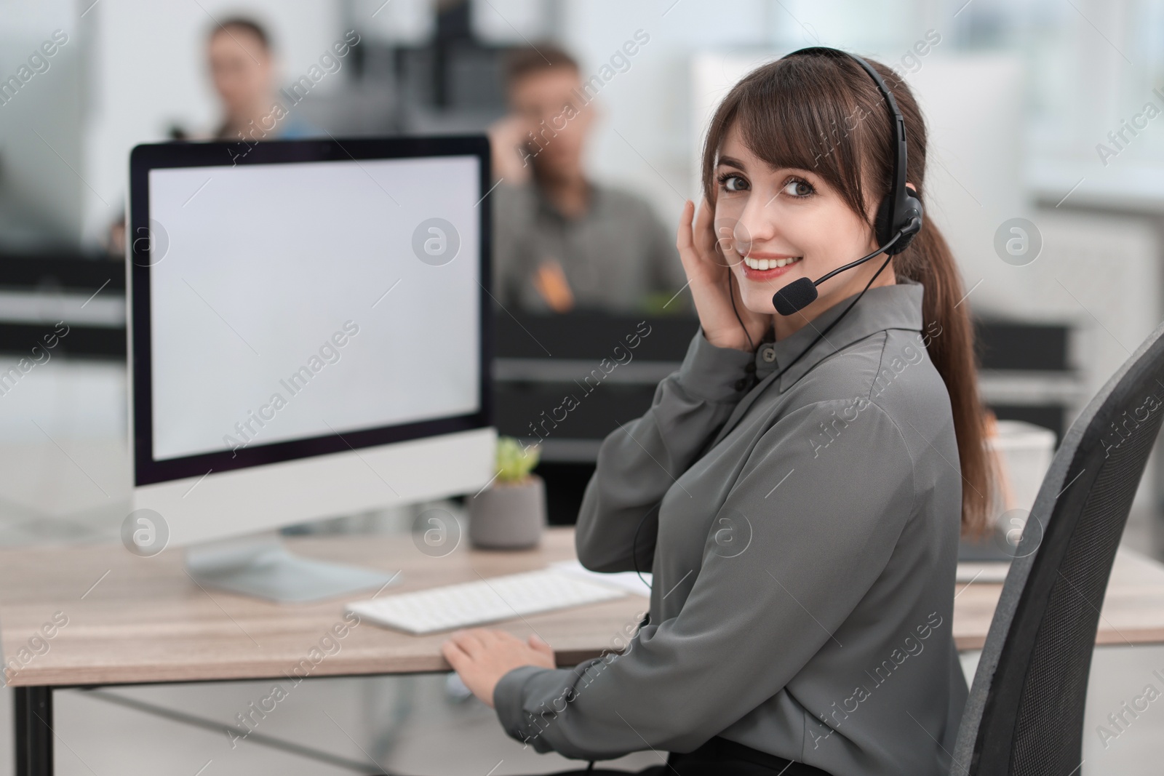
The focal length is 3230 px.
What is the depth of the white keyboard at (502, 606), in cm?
346.4
